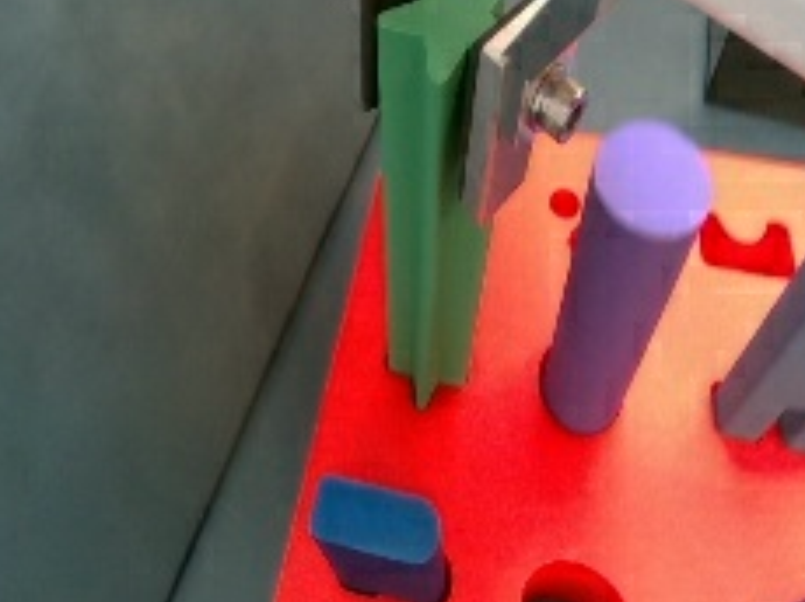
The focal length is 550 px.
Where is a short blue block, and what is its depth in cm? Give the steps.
Location: (379, 540)
Edge pixels: (313, 526), (442, 557)
Size in the image = √((442 − 313)² + (557 − 526)²) = 133 px
Real size ≈ 4.0 cm
Distance = focal length × real size ÷ size in the image = 550 × 4.0 ÷ 133 = 16.5 cm
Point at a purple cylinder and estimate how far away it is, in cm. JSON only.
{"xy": [649, 187], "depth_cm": 15.3}
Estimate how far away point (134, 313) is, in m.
0.257
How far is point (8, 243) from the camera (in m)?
0.228
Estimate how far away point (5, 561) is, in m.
0.212
